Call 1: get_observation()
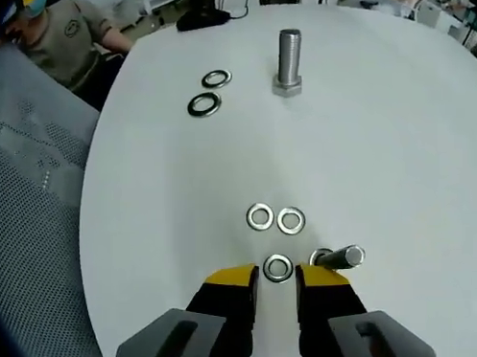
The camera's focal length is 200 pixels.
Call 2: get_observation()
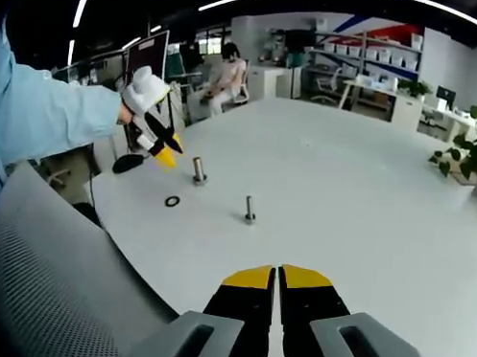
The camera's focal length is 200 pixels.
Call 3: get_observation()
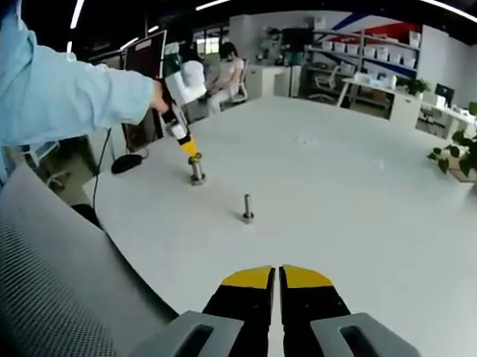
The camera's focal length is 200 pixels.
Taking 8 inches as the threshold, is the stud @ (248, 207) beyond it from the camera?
Yep
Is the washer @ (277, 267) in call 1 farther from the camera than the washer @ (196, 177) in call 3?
Nope
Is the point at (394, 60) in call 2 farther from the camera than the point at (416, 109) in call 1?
Yep
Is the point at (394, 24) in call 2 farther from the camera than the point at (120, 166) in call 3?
Yep
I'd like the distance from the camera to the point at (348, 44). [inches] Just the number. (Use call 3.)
145.2
